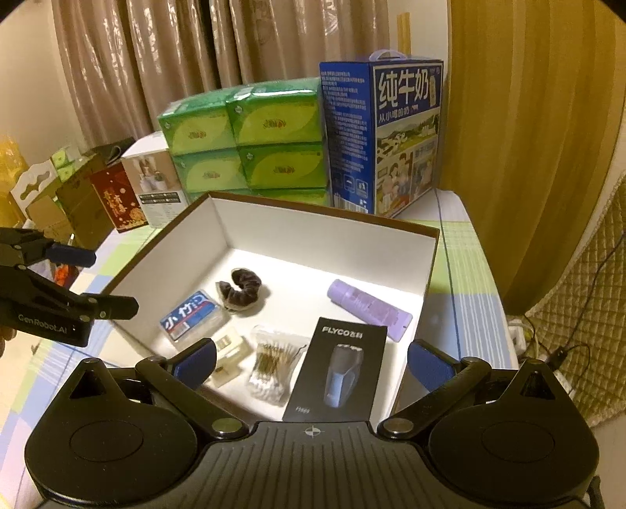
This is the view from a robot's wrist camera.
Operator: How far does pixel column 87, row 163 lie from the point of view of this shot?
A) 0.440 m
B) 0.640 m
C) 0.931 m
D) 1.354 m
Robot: C) 0.931 m
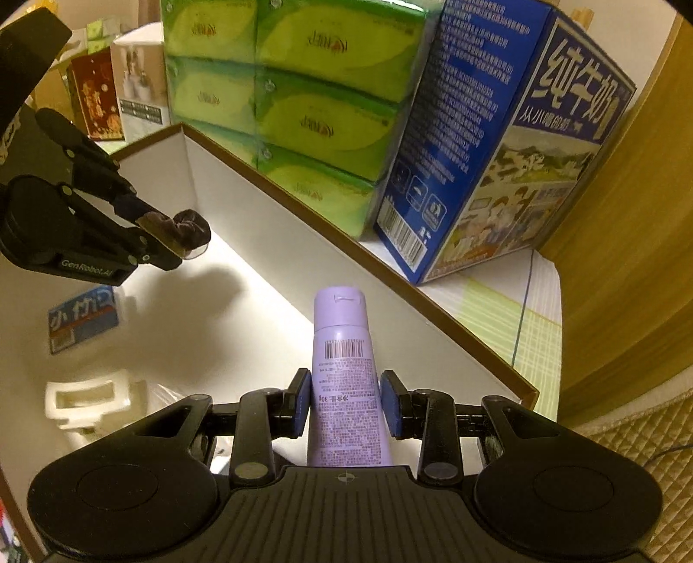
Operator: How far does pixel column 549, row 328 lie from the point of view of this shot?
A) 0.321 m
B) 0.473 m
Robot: A) 0.321 m
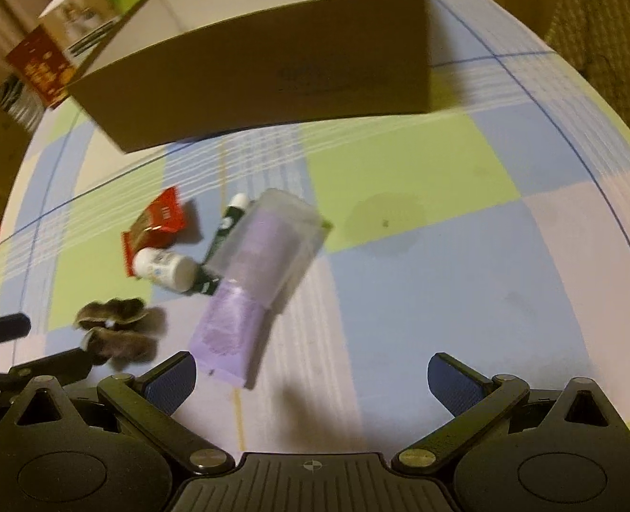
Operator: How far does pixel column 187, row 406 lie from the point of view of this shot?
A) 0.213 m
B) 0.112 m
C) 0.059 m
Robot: A) 0.213 m
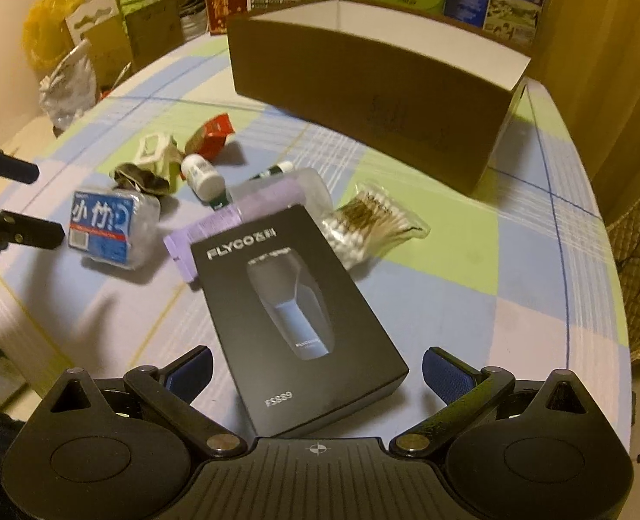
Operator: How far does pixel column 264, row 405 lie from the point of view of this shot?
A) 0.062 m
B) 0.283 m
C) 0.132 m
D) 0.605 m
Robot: C) 0.132 m
